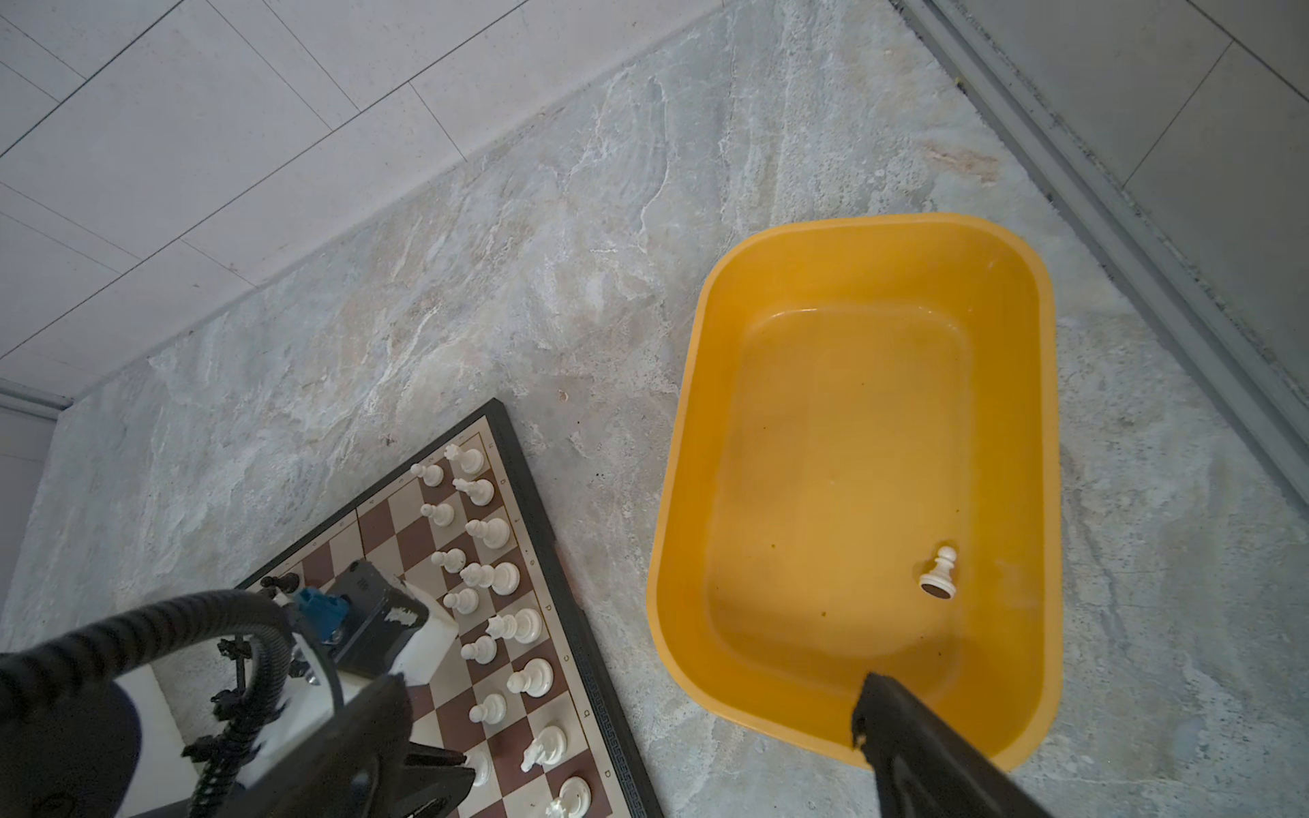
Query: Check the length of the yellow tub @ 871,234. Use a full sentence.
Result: At full length, the yellow tub @ 871,234 measures close to 24.9 cm.
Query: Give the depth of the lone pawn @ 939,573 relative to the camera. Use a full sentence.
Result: The estimated depth of the lone pawn @ 939,573 from the camera is 24.1 cm.
